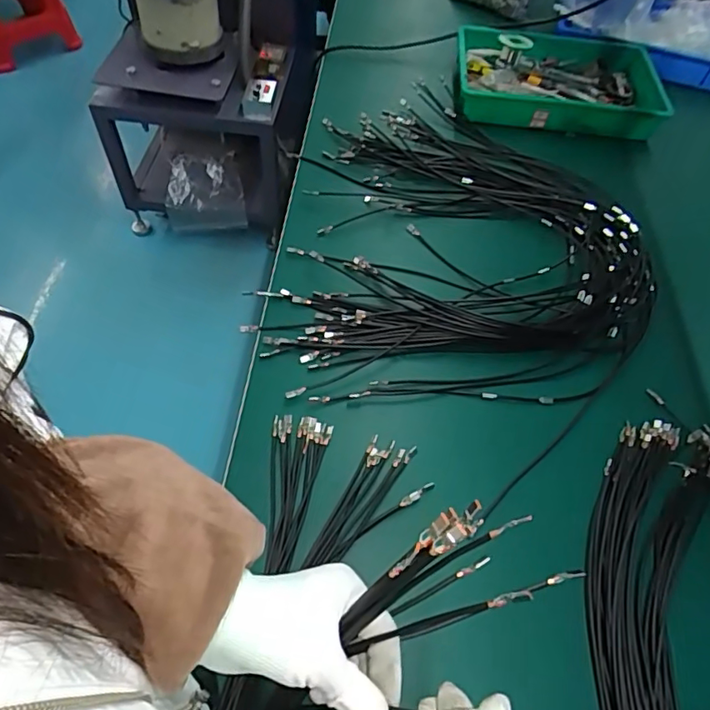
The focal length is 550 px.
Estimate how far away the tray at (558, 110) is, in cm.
102.6
